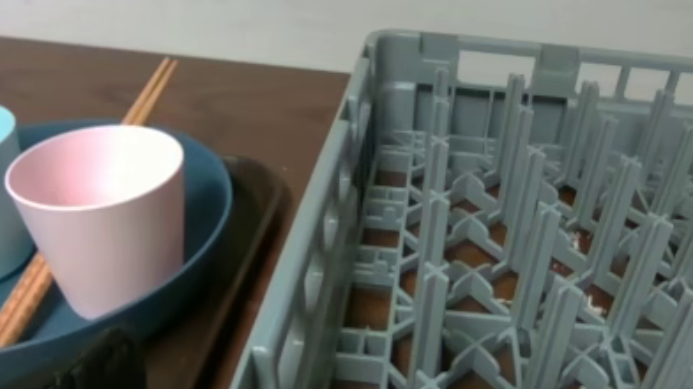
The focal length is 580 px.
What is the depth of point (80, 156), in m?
0.29
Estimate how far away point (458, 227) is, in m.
0.37
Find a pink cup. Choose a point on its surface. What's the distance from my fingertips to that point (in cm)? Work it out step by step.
Where the fingertips would meet: pixel (414, 374), depth ~ 9.5 cm
Pink cup: pixel (96, 183), depth ~ 30.4 cm
Ahead = object depth - fingertip depth = 30.4 - 9.5 = 20.9 cm
Right of the fingertips ~ -17.0 cm
Down from the fingertips ~ -2.5 cm
Total distance = sqrt(ahead**2 + right**2 + down**2) = sqrt(20.9**2 + (-17.0)**2 + (-2.5)**2) = 27.1 cm
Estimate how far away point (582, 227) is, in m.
0.40
